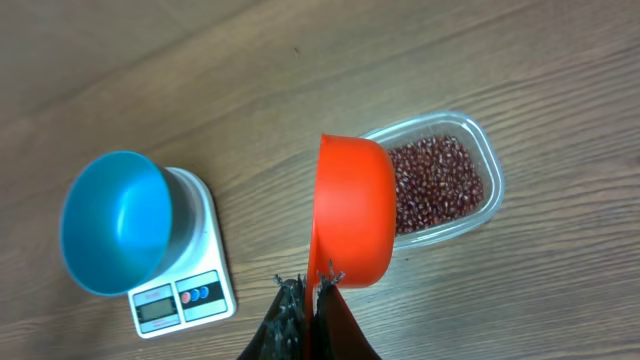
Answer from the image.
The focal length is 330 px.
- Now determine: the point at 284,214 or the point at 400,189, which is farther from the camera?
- The point at 284,214.
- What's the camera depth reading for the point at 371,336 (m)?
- Roughly 0.368 meters.
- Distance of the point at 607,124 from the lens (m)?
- Roughly 0.335 meters.
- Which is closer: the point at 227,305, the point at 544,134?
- The point at 544,134.
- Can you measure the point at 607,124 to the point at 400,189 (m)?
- Roughly 0.224 meters.
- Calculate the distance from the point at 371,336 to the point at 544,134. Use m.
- Roughly 0.295 meters.
